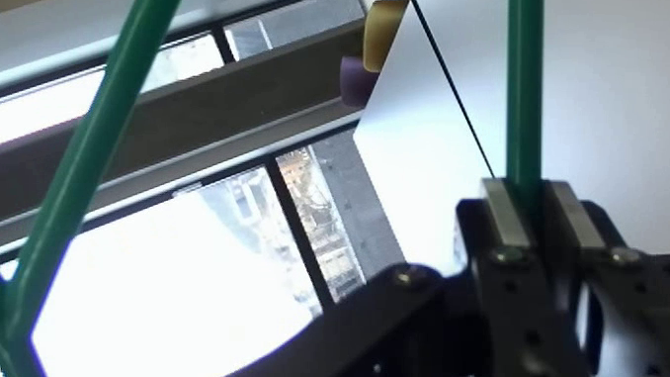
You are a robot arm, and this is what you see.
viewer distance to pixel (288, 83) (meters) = 3.40
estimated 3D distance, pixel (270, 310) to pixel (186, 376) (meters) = 0.52
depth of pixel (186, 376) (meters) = 3.57
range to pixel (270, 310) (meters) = 3.64
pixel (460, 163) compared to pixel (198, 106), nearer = pixel (460, 163)
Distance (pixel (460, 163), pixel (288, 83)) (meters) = 1.70
